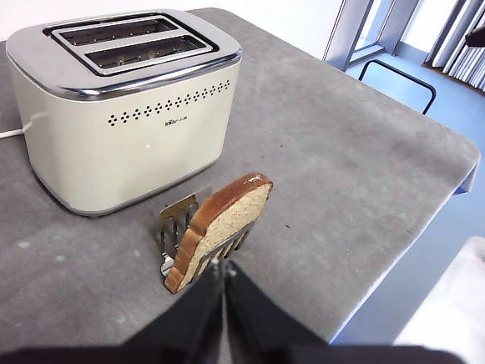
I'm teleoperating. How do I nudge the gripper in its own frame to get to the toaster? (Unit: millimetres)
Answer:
95 left, 35 up, 258 forward
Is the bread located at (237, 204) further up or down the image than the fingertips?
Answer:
Up.
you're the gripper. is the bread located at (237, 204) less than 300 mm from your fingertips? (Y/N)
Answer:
Y.
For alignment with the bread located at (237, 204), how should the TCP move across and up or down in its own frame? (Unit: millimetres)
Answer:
12 right, 54 down
